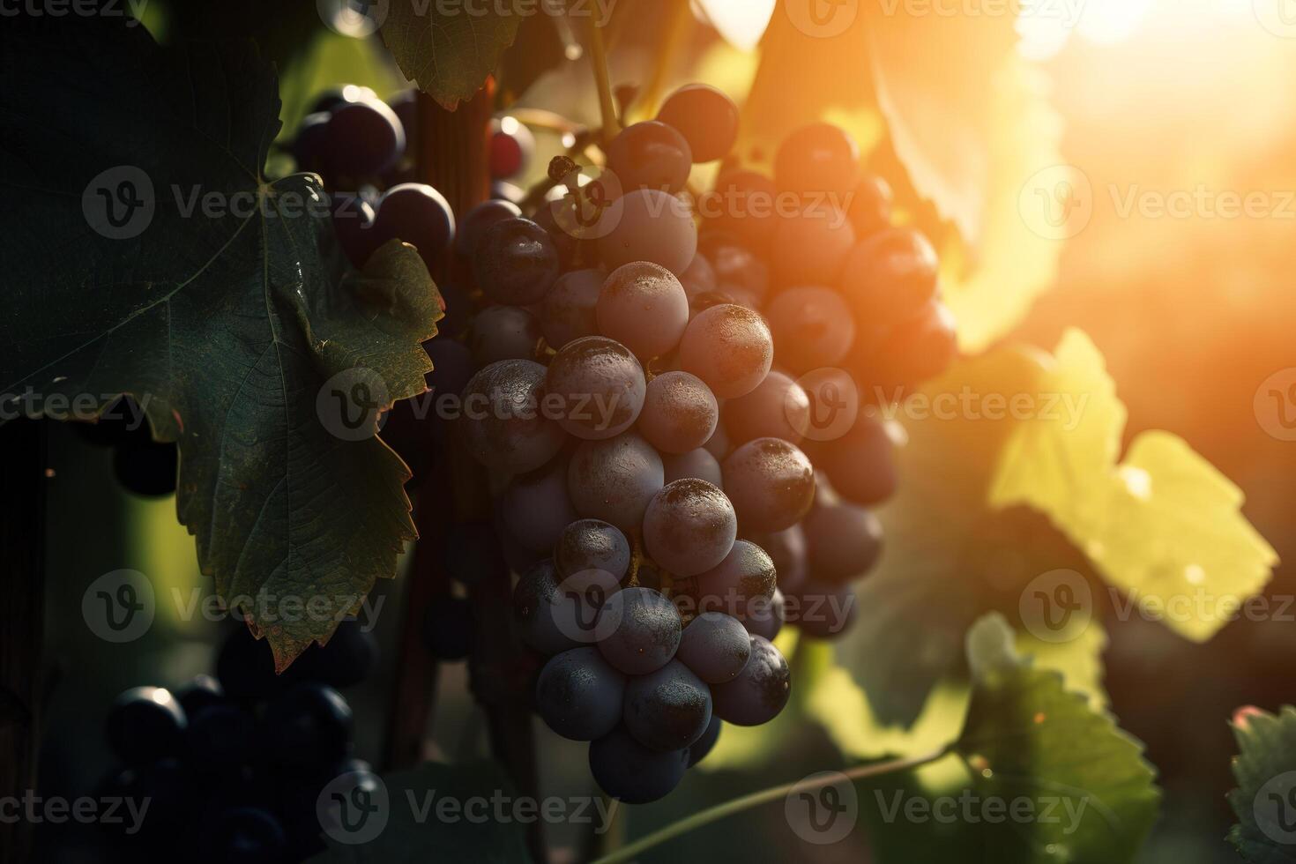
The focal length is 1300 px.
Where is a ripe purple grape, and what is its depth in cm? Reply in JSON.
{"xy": [689, 527], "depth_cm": 21.5}
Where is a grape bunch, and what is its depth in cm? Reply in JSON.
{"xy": [688, 422], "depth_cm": 22.3}
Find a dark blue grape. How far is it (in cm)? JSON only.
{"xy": [636, 769], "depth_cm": 22.1}
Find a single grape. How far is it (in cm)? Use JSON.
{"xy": [508, 417], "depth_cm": 22.2}
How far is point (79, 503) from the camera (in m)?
0.344
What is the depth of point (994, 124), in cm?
31.4
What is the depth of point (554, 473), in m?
0.232
